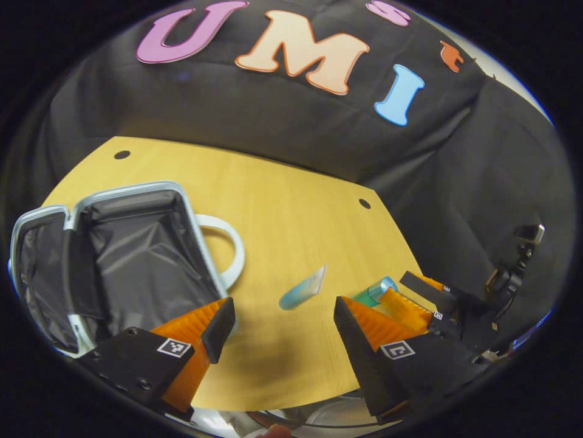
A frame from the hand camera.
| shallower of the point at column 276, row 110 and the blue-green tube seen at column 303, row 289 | The blue-green tube seen at column 303, row 289. |
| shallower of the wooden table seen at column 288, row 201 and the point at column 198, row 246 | The point at column 198, row 246. |
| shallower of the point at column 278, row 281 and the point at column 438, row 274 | The point at column 278, row 281. |
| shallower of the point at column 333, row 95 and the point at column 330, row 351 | The point at column 330, row 351. |
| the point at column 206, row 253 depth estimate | 9.4 in. |
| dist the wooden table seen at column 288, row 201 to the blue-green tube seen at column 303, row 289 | 12.2 in. |
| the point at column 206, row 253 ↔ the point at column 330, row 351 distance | 10.7 in. |
